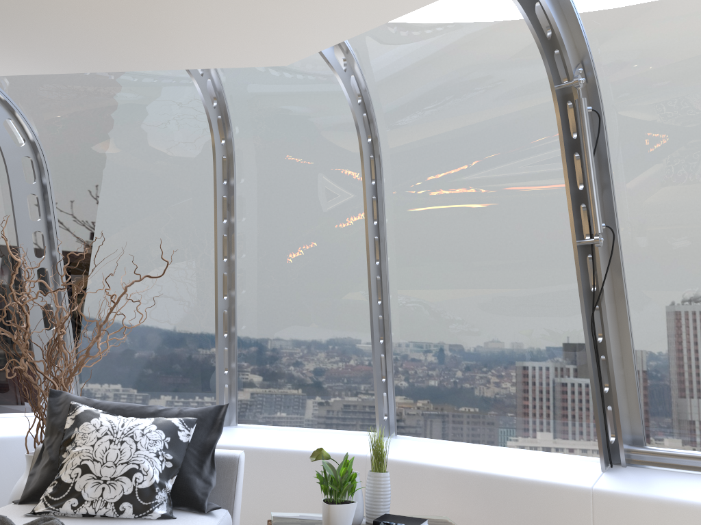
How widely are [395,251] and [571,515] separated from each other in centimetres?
210

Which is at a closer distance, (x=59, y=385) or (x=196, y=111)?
(x=59, y=385)

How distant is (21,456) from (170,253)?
71.0 inches

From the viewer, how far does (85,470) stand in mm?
2813

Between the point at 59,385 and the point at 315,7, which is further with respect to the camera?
the point at 59,385

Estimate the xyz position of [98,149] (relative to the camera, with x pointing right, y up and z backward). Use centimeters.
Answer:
(-201, 90, -484)

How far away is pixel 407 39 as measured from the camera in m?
3.77

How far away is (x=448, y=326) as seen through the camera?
431 cm

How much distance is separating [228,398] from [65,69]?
2.66 m

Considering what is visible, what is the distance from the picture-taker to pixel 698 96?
3197mm

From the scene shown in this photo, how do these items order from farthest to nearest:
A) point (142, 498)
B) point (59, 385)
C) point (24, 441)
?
point (24, 441), point (59, 385), point (142, 498)

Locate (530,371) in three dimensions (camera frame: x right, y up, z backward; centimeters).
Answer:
(117, -71, -395)

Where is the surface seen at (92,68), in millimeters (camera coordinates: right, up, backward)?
(-1557, 1173, -3658)

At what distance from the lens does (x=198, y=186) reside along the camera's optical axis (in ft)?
15.7

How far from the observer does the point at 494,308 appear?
4.07 meters

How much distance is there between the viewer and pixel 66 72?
3723 millimetres

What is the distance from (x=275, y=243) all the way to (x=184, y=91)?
130cm

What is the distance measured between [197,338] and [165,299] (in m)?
0.41

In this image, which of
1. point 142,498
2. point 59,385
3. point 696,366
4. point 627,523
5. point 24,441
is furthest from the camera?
point 24,441

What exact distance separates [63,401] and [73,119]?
2400mm

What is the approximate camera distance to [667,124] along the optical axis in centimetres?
330

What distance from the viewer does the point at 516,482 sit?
3.50 metres
